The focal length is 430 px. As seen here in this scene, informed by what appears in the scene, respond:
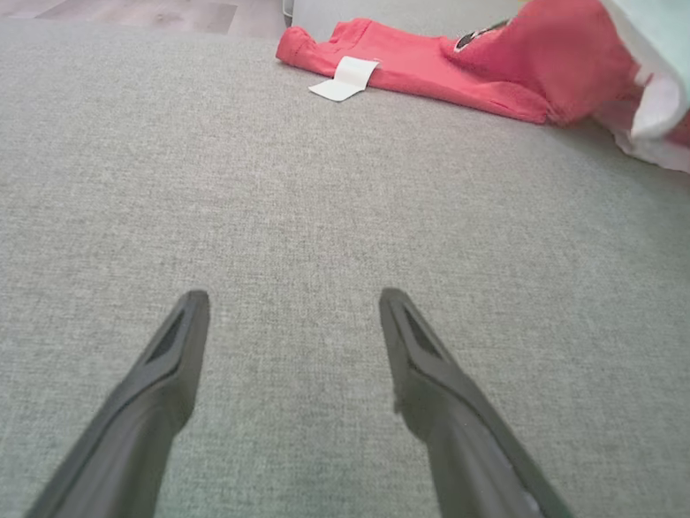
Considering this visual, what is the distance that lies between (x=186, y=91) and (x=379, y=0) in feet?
2.059

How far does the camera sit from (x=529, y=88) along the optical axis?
32.9 centimetres

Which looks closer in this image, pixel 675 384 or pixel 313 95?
pixel 675 384

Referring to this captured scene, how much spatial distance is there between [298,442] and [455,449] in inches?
2.61

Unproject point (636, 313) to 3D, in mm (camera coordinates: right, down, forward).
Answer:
(120, 23, 191)

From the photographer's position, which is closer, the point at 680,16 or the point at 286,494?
the point at 286,494

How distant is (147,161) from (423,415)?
0.174 meters

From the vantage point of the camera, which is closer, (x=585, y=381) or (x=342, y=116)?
(x=585, y=381)

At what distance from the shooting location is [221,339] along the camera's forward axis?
0.465 ft

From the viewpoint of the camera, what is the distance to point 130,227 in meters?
0.166

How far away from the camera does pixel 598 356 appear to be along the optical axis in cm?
17.2

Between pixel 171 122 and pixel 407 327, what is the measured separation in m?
0.191

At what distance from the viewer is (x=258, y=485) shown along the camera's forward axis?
0.116m

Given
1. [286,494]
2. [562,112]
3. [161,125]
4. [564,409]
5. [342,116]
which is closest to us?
[286,494]

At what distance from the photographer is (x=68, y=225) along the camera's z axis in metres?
0.160

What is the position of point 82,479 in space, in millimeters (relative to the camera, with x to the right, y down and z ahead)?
(-37, 31, 56)

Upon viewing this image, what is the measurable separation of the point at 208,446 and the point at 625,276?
0.190 m

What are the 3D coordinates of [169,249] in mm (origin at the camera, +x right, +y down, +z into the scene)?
(-68, -4, 162)

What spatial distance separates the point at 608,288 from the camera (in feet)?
0.650

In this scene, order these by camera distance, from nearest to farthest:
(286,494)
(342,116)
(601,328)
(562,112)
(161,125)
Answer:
(286,494)
(601,328)
(161,125)
(342,116)
(562,112)

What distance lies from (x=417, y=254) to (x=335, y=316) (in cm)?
5.1

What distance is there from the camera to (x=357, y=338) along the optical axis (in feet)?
0.505

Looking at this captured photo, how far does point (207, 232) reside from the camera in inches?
6.78
